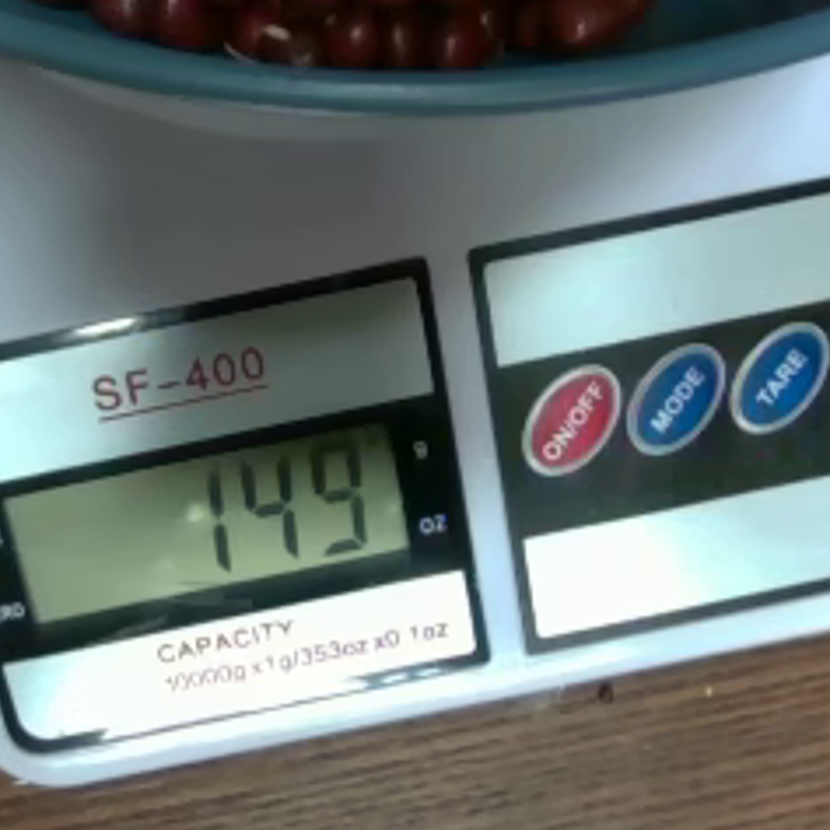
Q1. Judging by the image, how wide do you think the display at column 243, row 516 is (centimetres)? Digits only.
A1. 1.8

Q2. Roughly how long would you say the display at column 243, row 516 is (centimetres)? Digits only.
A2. 5.1

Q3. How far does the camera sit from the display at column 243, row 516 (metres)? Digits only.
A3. 0.154

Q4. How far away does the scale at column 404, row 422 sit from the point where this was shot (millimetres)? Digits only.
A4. 151

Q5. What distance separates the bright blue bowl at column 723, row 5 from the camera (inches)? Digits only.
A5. 4.0

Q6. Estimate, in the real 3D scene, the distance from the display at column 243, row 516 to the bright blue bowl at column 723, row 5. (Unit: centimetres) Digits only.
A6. 8.2

